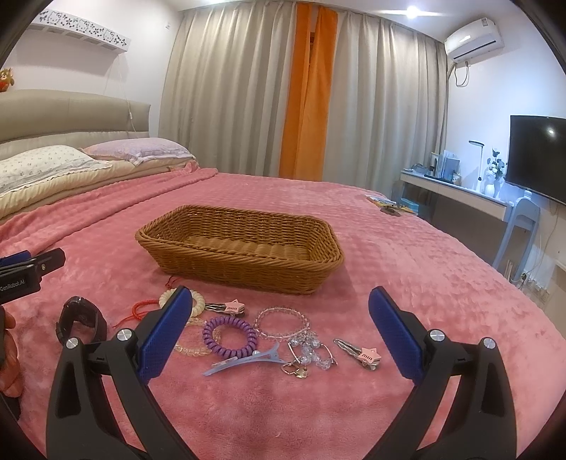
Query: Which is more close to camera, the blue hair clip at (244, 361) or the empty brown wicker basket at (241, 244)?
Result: the blue hair clip
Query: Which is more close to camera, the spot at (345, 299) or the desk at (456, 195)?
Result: the spot at (345, 299)
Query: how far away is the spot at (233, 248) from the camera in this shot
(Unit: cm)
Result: 37.2 cm
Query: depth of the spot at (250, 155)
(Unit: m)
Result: 2.029 m
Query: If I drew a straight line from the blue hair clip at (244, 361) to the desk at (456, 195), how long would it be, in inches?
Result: 61.8 in
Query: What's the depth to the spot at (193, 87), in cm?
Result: 181.0 cm
